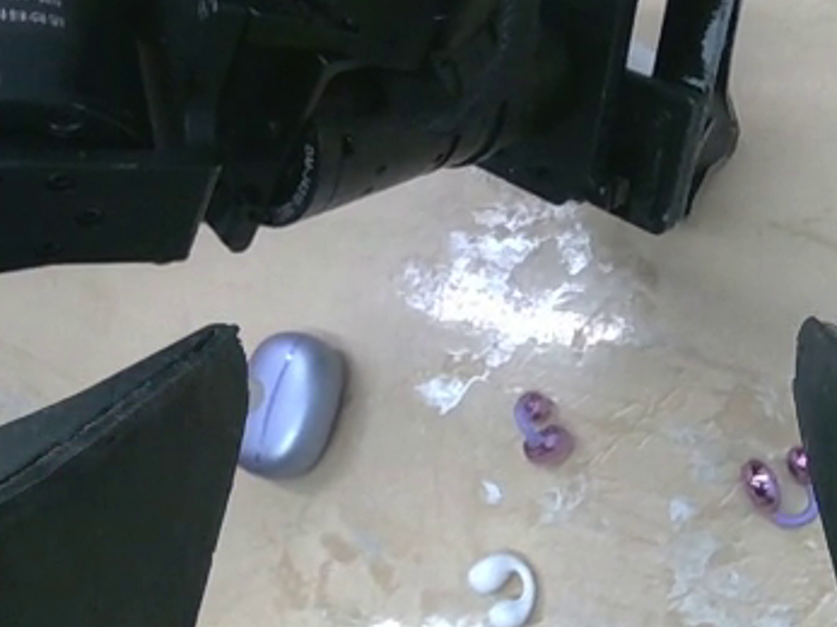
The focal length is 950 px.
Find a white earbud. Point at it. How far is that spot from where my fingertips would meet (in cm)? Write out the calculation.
Where the fingertips would meet: at (516, 343), depth ≈ 14.9 cm
White earbud: at (510, 613), depth ≈ 35.1 cm
Ahead = object depth - fingertip depth = 35.1 - 14.9 = 20.2 cm
Right of the fingertips ≈ -0.4 cm
Down from the fingertips ≈ 12.5 cm
Distance = √(ahead² + right² + down²) = √(20.2² + (-0.4)² + 12.5²) = 23.8 cm
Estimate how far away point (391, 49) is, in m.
0.209
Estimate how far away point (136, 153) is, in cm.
19.1
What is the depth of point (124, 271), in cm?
50.2
